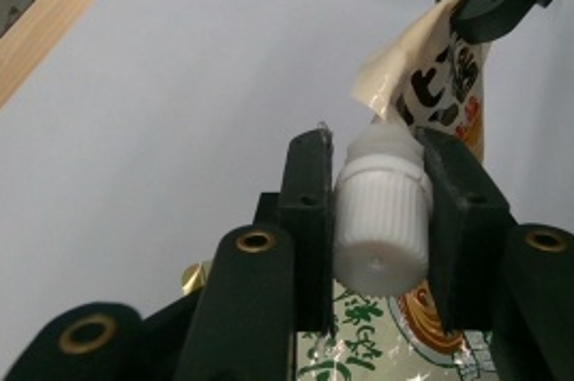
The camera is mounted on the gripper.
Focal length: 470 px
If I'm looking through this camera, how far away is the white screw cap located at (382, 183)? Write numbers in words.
nine centimetres

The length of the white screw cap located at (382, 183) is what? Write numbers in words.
three centimetres

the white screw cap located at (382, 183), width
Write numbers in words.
two centimetres

